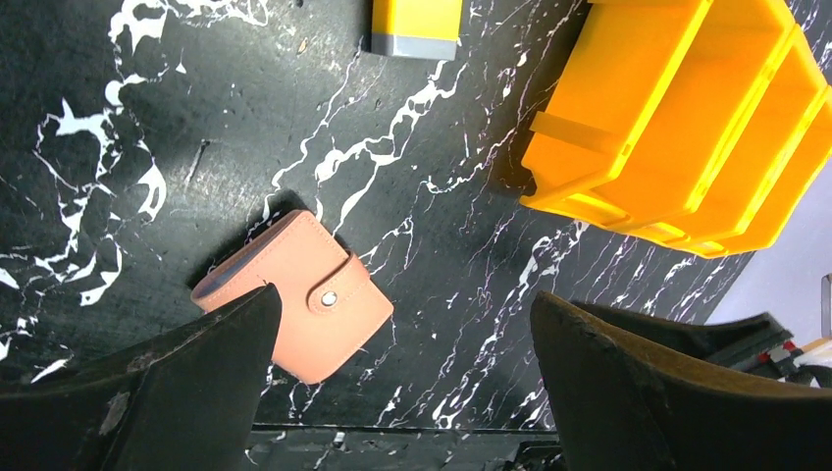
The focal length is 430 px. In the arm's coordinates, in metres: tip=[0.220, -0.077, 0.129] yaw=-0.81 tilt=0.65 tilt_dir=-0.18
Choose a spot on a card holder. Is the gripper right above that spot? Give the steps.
Card holder: pixel (337, 306)
Spot straight below the gripper: (295, 185)
Error right in the image ≈ 0.009 m
Error up in the image ≈ -0.075 m
Image right, in the arm's axes = (cos(yaw), sin(yaw)) = (cos(-0.81), sin(-0.81)) = (0.689, -0.724)
Image up, in the arm's axes = (-sin(yaw), cos(yaw)) = (0.724, 0.689)
Move = error right * image right + error up * image up = 0.009 * (0.689, -0.724) + (-0.075) * (0.724, 0.689) = (-0.048, -0.058) m
Goal = tip + move = (0.220, -0.077) + (-0.048, -0.058) = (0.172, -0.135) m
Length of the move = sqrt((-0.048)^2 + (-0.058)^2) = 0.075 m
Lined up (within 0.02 m)? 0.075 >= 0.02, so no
